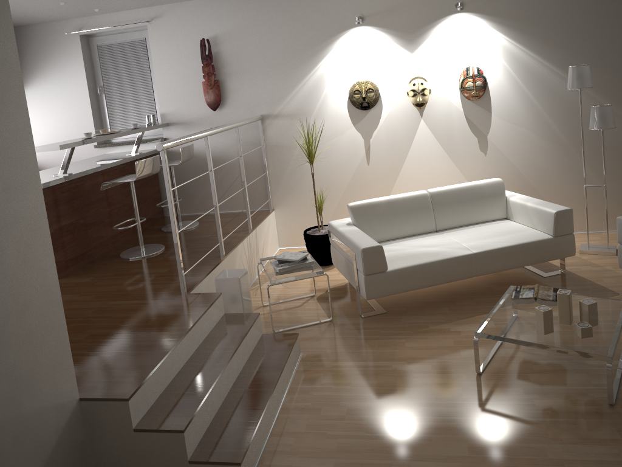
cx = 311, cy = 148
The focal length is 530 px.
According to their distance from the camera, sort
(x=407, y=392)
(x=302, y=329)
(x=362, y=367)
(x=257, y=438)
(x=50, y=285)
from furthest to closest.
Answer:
(x=302, y=329), (x=362, y=367), (x=407, y=392), (x=257, y=438), (x=50, y=285)

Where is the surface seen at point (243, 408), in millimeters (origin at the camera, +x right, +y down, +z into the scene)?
(-351, 1348, 2760)

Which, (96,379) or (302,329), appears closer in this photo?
(96,379)

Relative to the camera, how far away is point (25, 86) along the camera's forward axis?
6257 mm

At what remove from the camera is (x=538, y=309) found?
9.73 ft

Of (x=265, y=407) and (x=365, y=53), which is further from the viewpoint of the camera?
(x=365, y=53)

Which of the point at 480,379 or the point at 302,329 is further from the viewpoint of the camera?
the point at 302,329

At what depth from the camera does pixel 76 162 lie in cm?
551

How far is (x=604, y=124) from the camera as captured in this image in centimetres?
449

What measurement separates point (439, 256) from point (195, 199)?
121 inches

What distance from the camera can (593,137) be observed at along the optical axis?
5.14 metres

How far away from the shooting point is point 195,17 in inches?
226

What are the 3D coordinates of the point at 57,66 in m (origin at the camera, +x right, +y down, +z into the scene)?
(-2.93, -0.94, 6.14)

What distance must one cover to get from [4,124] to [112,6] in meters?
3.72

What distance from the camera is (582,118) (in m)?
5.14

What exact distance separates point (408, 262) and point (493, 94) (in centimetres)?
221

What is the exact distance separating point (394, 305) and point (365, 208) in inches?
31.9

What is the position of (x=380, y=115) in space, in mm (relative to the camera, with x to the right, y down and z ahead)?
(720, -336, 5509)

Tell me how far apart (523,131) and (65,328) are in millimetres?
4400

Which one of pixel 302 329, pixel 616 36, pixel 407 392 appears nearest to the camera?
pixel 407 392

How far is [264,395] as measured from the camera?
2.85m

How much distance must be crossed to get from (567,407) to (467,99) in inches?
126

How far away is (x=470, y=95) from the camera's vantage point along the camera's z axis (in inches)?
207
